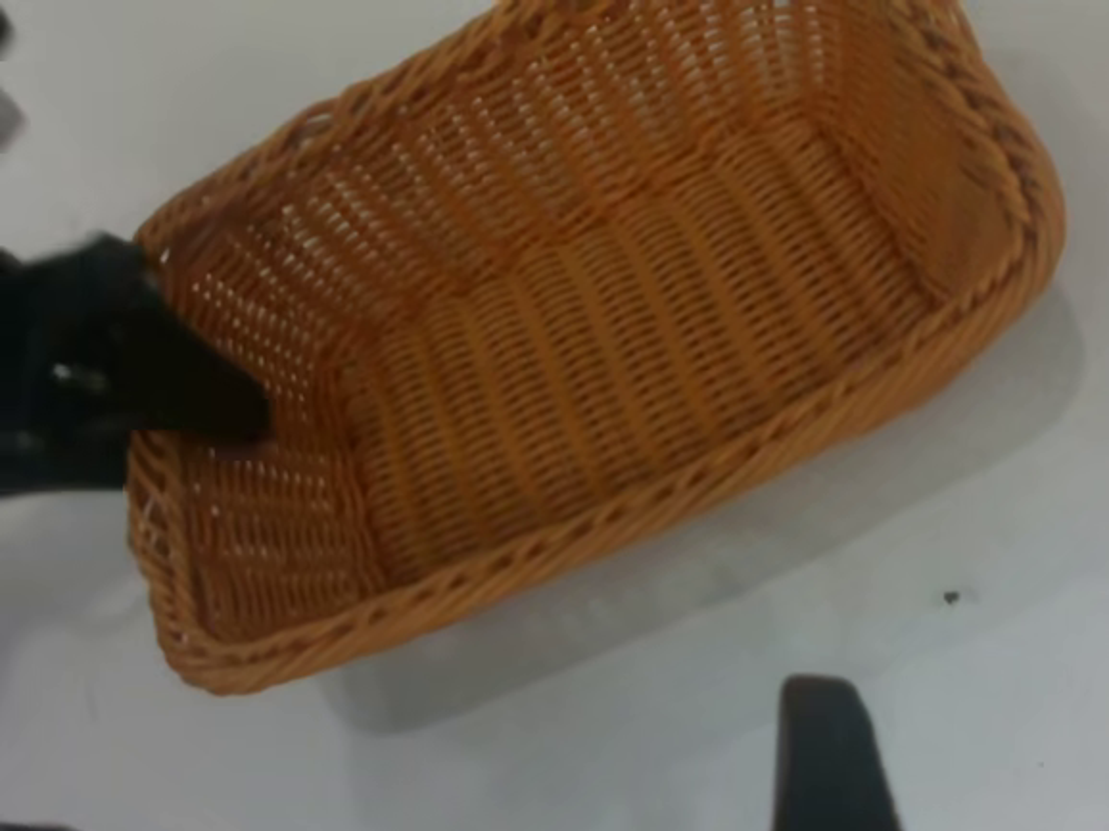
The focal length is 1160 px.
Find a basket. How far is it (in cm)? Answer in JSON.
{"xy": [614, 325], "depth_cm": 42.5}
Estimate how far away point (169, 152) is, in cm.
55.4
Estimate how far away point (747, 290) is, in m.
0.410
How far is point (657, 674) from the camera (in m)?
0.390
